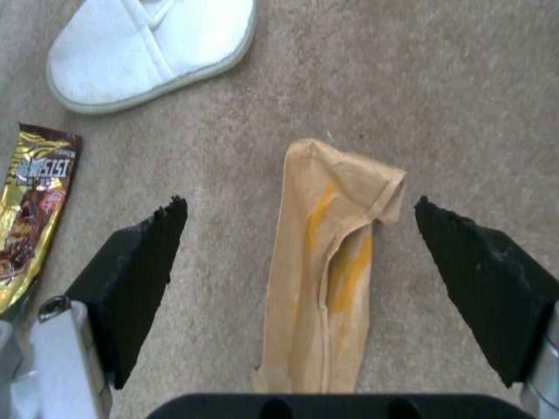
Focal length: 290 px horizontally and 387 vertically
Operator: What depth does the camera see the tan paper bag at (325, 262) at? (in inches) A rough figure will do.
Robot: Around 8 inches
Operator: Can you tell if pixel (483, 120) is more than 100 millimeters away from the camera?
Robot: Yes
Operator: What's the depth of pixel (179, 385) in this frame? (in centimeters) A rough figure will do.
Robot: Around 27 centimeters
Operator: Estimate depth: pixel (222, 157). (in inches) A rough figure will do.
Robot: Around 12 inches
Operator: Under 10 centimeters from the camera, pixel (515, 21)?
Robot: No
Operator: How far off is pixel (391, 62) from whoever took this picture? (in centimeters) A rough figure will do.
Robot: Around 27 centimeters
